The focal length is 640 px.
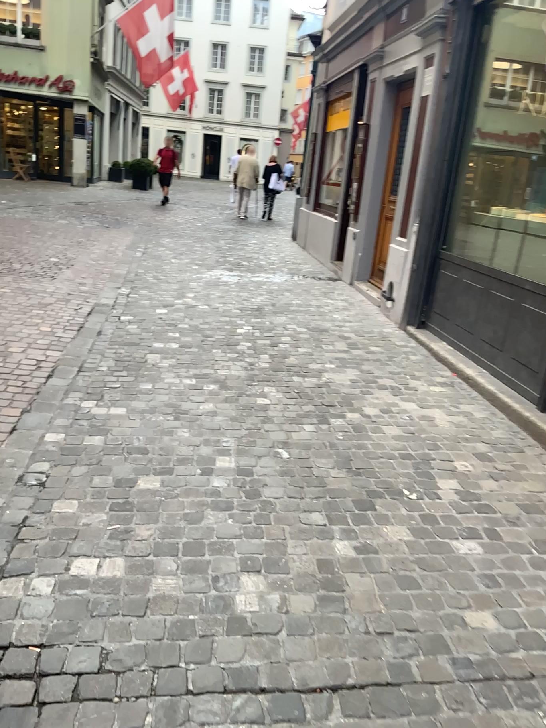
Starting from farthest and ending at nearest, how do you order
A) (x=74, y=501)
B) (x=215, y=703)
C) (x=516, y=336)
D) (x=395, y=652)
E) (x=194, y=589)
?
(x=516, y=336) → (x=74, y=501) → (x=194, y=589) → (x=395, y=652) → (x=215, y=703)

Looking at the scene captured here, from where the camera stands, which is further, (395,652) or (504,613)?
(504,613)

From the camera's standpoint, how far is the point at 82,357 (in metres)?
4.35

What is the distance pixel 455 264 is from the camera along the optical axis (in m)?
4.84

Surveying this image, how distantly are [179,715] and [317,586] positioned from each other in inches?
27.4

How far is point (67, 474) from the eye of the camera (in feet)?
9.32

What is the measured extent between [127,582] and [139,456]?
3.13 ft

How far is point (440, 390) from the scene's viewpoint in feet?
14.0

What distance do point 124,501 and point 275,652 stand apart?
3.30ft

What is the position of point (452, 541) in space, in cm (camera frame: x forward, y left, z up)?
(256, -72, -71)

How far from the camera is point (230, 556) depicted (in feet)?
7.72

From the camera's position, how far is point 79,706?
5.48 feet

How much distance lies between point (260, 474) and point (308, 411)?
0.86 m

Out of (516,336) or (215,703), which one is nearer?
(215,703)

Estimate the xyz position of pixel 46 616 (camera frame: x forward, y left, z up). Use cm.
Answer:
(198, 70, -78)

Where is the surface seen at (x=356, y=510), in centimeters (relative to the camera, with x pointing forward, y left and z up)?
(274, -36, -63)

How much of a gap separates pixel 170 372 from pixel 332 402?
110 centimetres

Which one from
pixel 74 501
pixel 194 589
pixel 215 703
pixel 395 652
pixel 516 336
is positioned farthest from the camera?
pixel 516 336

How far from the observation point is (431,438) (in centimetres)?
354

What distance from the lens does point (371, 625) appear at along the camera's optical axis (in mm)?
2046

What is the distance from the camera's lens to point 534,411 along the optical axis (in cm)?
385

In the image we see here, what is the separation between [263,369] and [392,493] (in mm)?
1716

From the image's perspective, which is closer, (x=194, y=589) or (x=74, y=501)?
(x=194, y=589)
